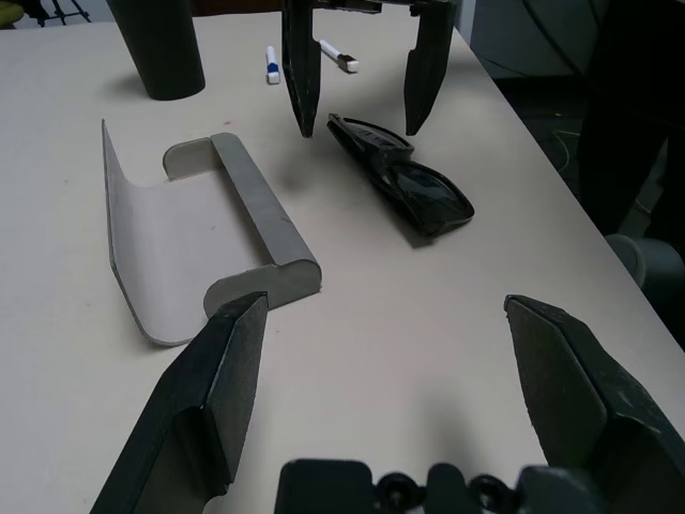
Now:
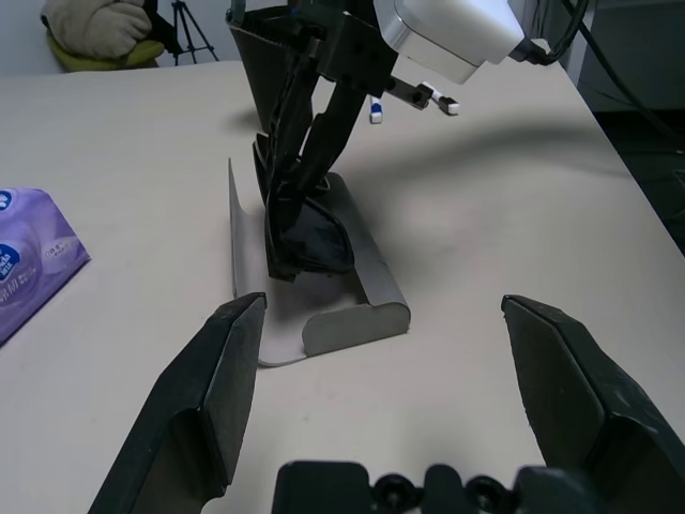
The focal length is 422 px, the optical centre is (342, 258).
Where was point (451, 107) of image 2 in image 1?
[350, 65]
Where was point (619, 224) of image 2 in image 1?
[515, 167]
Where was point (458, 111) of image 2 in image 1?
[357, 69]
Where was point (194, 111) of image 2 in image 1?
[63, 78]
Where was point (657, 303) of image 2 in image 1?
[553, 236]
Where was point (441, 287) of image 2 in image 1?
[351, 242]
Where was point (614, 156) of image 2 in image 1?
[507, 106]
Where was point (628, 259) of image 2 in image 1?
[526, 199]
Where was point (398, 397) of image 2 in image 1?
[314, 358]
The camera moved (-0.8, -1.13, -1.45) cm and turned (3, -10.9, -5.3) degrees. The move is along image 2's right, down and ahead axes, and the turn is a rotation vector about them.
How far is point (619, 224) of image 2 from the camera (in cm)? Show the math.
In image 1: (515, 167)
Lens distortion: small
With the camera's turn undone = (515, 167) rotated by (-3, 10.9, 5.3) degrees = (623, 203)
Shift in y = 203 - 224 = -21 px
Pixels from centre = 203 - 258 = -55 px
Depth = (focal length * move down - pixels from centre * move ahead) / shift = (422 * (-1.13) - (-55) * (-1.45)) / (-21) = (-476.86 - 79.75) / (-21) = -556.61 / (-21) = 26.5 cm
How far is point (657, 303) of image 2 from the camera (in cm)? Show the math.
In image 1: (553, 236)
Lens distortion: small
With the camera's turn undone = (553, 236) rotated by (-3, 10.9, 5.3) degrees = (666, 283)
Shift in y = 283 - 303 = -20 px
Pixels from centre = 283 - 258 = 25 px
Depth = (focal length * move down - pixels from centre * move ahead) / shift = (422 * (-1.13) - 25 * (-1.45)) / (-20) = (-476.86 - (-36.25)) / (-20) = -440.61 / (-20) = 22.0 cm
